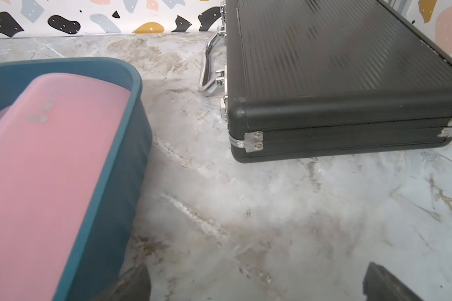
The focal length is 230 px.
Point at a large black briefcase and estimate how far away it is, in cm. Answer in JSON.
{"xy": [336, 80], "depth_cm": 18.4}
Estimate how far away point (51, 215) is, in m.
0.134
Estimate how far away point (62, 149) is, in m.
0.152
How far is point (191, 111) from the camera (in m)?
0.258
